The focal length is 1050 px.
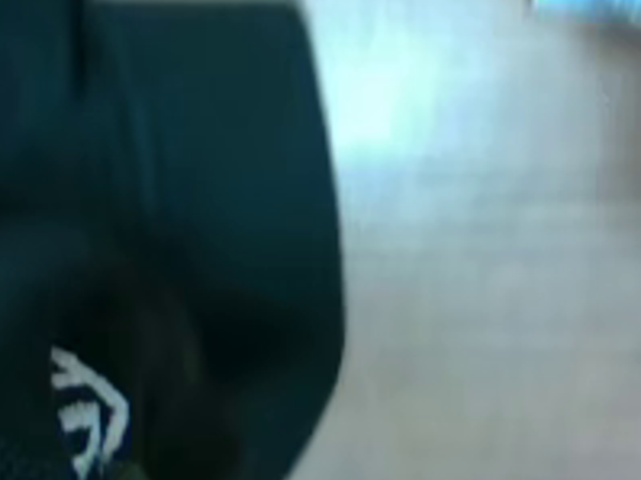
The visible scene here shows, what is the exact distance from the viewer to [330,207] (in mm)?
340

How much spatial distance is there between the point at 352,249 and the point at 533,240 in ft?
0.177

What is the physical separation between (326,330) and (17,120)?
0.388 ft

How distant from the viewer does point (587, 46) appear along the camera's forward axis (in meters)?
0.345

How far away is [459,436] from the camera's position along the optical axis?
346 millimetres

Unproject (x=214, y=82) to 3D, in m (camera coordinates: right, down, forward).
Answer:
(-0.034, -0.051, 0.337)

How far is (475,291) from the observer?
345 millimetres

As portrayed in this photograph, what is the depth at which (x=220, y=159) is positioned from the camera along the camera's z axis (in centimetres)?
33.5

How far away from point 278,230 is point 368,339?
0.146ft

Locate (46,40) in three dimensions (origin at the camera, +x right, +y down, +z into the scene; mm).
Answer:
(-88, -65, 328)

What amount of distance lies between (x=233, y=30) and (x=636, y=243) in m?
0.138

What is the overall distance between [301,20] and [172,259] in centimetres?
8.8

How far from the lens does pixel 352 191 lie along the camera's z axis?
1.130 ft

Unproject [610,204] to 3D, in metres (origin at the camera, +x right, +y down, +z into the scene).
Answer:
(0.085, -0.012, 0.346)

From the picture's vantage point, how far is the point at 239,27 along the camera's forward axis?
1.119 feet

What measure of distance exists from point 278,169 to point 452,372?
0.082 meters

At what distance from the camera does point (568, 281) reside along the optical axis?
1.135 ft

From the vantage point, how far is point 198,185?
1.094ft
